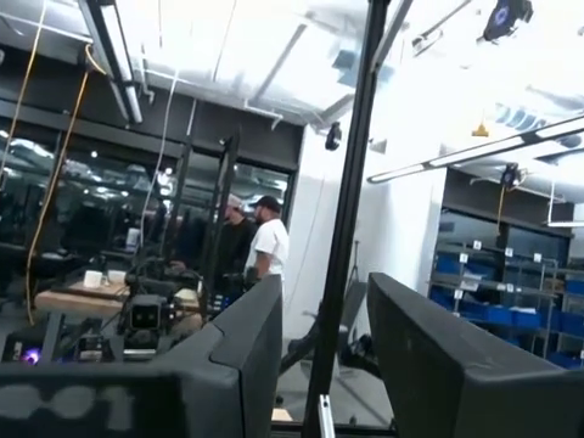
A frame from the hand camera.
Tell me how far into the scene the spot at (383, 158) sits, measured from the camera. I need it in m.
4.521
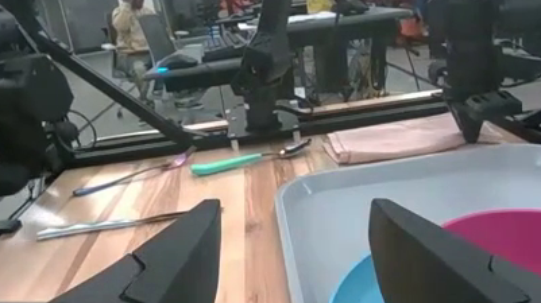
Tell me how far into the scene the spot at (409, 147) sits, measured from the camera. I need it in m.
0.640
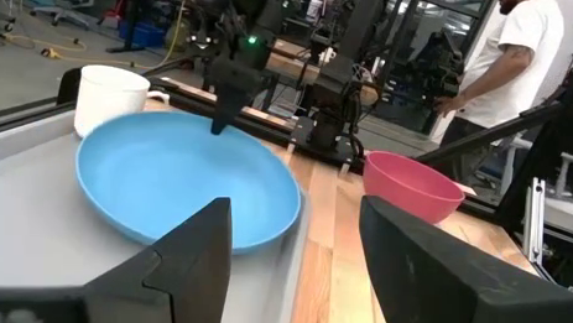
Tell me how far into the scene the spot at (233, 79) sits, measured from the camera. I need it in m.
0.474
